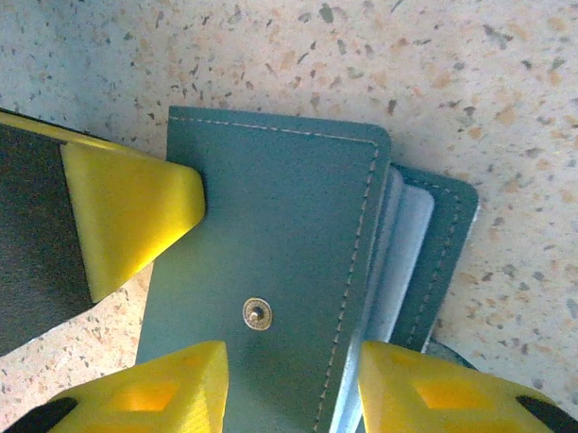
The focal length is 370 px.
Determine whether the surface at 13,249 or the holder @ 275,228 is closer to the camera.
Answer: That's the surface at 13,249.
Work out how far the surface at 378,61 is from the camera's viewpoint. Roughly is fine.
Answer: Maybe 92 millimetres.
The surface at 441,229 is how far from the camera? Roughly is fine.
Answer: I'd estimate 87 millimetres.
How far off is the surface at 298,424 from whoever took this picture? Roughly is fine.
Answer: Somewhere near 94 millimetres.
